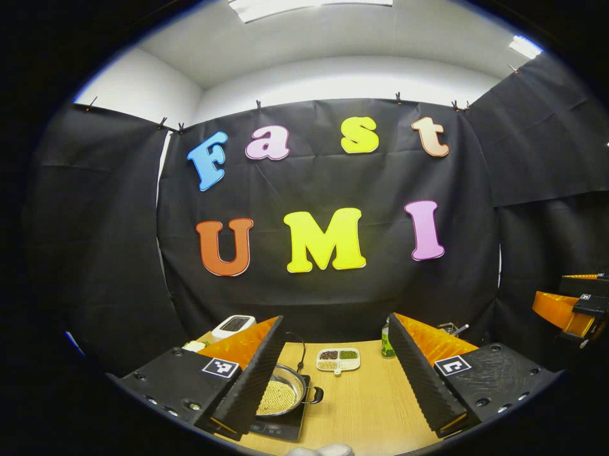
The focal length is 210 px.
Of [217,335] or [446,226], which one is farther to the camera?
[446,226]

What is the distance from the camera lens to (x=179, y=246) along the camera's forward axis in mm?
876

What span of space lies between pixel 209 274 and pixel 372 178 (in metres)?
0.88

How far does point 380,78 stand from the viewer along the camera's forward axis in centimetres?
82.7

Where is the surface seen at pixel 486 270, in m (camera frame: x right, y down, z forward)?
(0.834, 0.232, 0.645)

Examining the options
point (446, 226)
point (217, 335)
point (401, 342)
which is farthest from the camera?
point (446, 226)

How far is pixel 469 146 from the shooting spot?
2.284ft

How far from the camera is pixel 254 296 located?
83.5cm

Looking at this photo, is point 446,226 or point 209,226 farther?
point 209,226

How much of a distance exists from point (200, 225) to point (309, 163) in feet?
1.99

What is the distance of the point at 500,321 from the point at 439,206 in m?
0.73

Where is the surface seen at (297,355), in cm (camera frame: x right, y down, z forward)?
(-5.1, 53.3, 61.5)

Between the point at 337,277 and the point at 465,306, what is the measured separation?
65.3 centimetres

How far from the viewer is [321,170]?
829 mm

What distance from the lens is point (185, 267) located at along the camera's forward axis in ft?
2.82

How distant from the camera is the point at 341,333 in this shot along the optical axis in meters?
0.78

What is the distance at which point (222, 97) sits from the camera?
43.17 inches

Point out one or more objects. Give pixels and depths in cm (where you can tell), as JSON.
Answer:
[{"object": "pot", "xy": [281, 395]}, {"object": "green bottle", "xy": [386, 342]}, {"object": "induction cooktop", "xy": [275, 427]}, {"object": "divided snack tray", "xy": [338, 359], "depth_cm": 55.2}]
